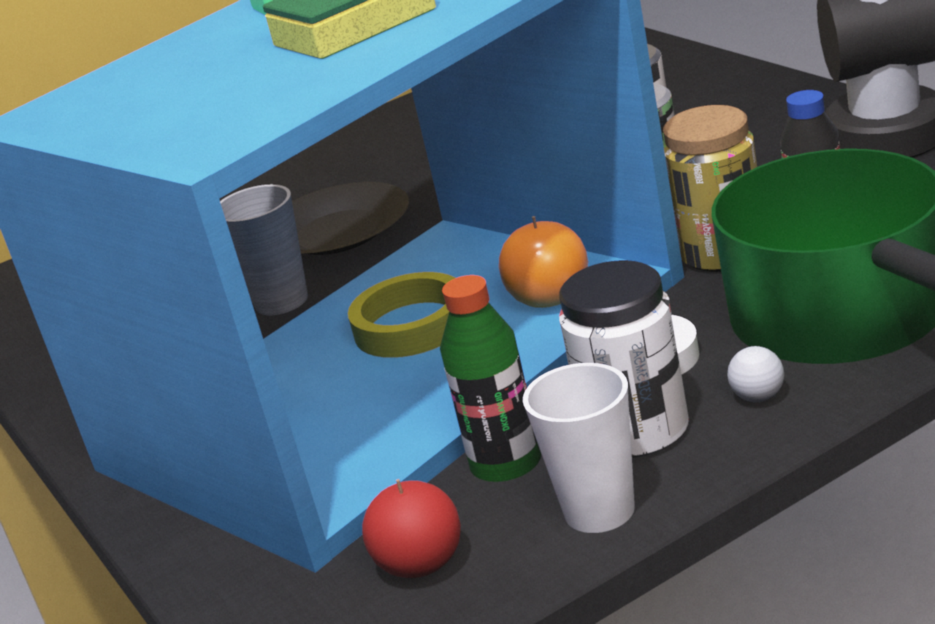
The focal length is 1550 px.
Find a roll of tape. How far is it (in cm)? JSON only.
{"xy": [394, 299], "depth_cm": 131.3}
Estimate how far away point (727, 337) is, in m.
1.198
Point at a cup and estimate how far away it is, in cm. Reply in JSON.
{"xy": [585, 443], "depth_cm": 97.5}
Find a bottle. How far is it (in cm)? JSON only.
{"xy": [486, 383], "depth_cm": 105.4}
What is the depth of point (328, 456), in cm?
113.8
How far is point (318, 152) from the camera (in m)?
1.713
